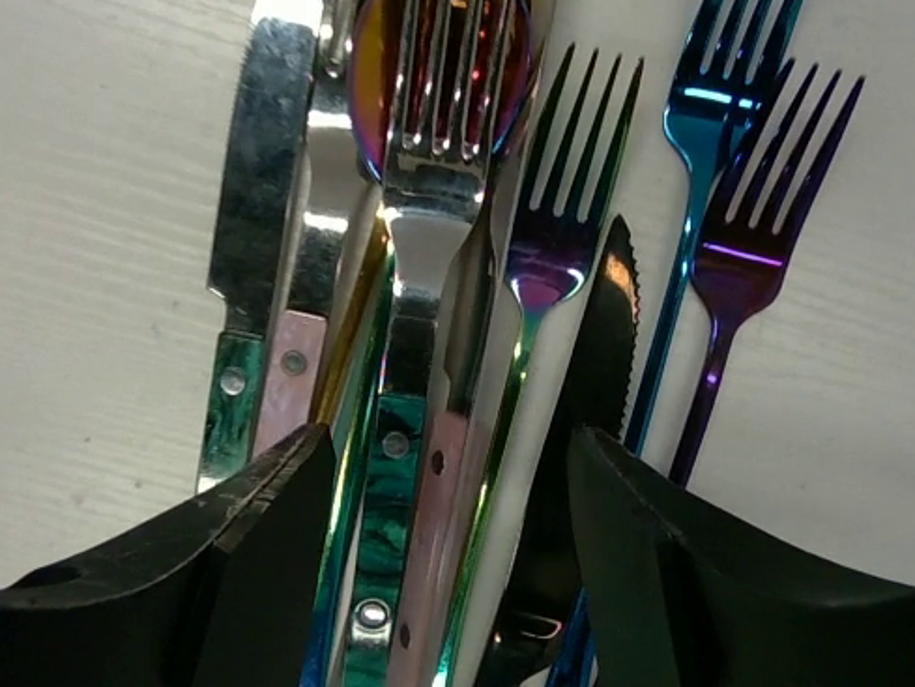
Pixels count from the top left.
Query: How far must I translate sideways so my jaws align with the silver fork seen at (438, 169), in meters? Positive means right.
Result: -0.002
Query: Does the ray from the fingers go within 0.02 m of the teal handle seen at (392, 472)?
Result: nope
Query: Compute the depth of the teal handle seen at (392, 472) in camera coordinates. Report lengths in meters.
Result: 0.179
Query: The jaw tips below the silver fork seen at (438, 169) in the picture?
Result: yep
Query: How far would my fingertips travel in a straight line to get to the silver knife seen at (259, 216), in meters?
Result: 0.077
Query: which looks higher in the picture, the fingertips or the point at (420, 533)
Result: the fingertips
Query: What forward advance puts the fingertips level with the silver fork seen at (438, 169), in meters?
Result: 0.061
